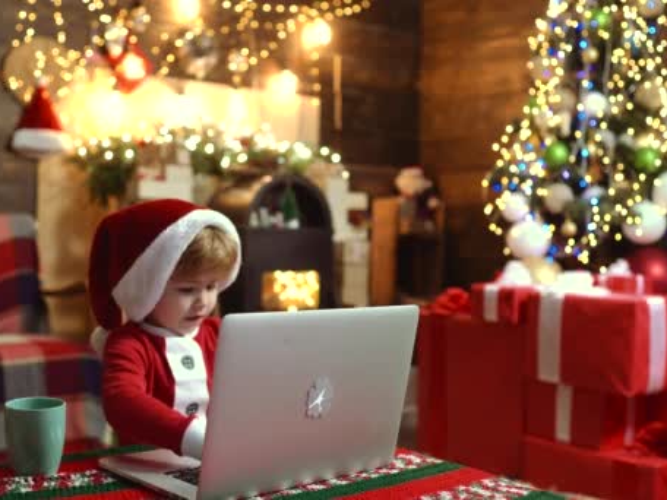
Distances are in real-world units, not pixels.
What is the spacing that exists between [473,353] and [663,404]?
589 mm

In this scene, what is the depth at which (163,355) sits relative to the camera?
1396 millimetres

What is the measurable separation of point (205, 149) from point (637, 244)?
177cm

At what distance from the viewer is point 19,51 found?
141 inches

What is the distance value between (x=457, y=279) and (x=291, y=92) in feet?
4.43

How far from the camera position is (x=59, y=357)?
288 cm

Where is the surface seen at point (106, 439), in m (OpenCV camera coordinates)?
(-0.77, 0.64, 2.98)

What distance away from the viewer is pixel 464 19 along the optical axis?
4800mm

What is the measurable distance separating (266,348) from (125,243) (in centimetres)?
47

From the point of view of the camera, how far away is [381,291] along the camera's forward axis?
15.2 feet

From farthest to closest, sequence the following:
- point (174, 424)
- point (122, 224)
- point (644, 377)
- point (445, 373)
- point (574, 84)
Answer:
point (574, 84) → point (445, 373) → point (644, 377) → point (122, 224) → point (174, 424)

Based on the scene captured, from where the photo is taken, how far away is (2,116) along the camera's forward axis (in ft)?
11.7

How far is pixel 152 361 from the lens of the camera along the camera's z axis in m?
1.38

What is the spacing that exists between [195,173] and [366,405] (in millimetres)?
2684

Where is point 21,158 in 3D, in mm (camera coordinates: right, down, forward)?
(-1303, -382, 3639)

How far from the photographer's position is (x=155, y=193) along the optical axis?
3517mm

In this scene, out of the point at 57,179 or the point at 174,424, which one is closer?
the point at 174,424

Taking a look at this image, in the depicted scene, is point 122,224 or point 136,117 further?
point 136,117

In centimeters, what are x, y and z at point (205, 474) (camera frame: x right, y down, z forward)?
(-15, 26, 101)

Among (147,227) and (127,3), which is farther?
(127,3)

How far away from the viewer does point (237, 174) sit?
3.87m

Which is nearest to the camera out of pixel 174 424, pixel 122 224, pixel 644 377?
pixel 174 424

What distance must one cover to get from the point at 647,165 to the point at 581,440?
4.08 feet
